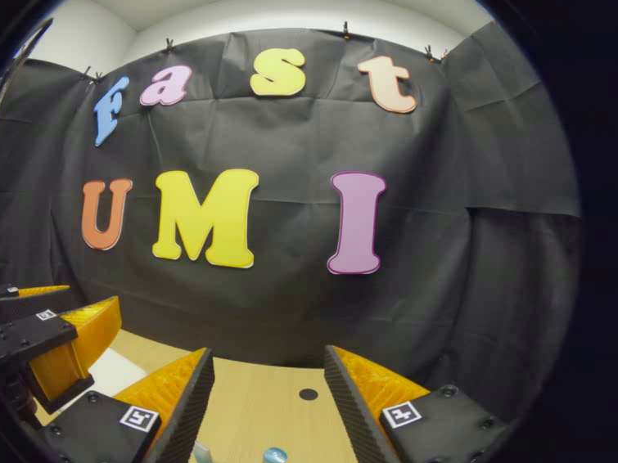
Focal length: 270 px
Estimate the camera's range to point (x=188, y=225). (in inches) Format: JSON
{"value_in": 30}
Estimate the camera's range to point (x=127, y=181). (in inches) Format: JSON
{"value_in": 31}
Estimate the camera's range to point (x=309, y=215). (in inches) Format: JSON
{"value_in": 29}
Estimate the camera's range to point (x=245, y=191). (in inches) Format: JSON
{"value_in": 29}
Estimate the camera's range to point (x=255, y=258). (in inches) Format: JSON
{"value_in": 30}
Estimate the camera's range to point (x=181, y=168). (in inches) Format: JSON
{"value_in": 30}
